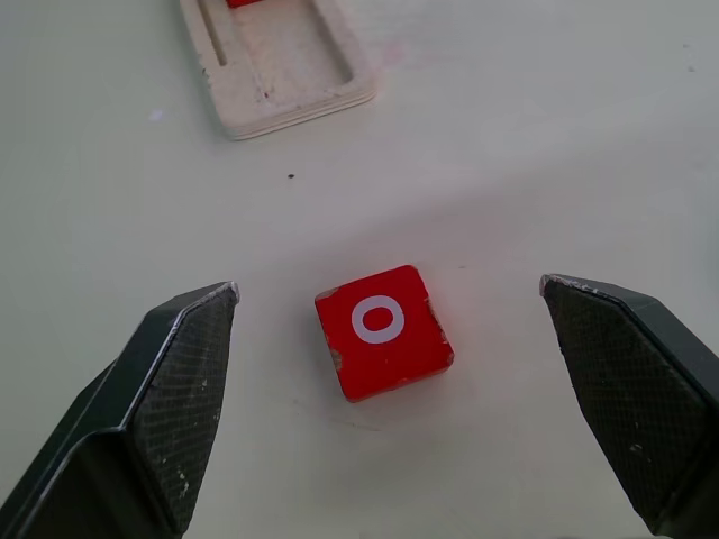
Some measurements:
depth reading for the spot at pixel (340,429): 0.121 m
the spot at pixel (451,393) vs the spot at pixel (184,70) closest: The spot at pixel (451,393)
depth of the spot at pixel (415,92): 0.170 m
distance the spot at pixel (289,85) to the spot at pixel (451,393): 0.127 m
more distant: the spot at pixel (470,255) or the spot at pixel (289,85): The spot at pixel (289,85)
the spot at pixel (507,519) distance from viewpoint: 0.099 m
